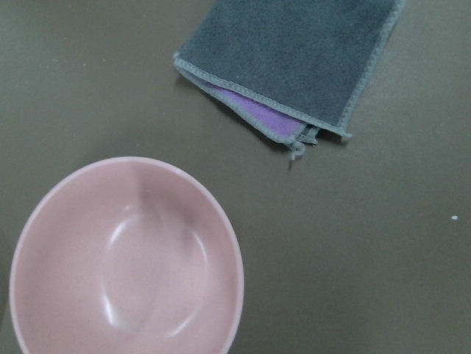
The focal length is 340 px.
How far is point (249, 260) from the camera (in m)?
0.231
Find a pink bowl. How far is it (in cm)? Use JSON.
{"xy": [126, 267], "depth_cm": 24.2}
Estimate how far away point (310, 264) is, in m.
0.223
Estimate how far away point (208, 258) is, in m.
0.231
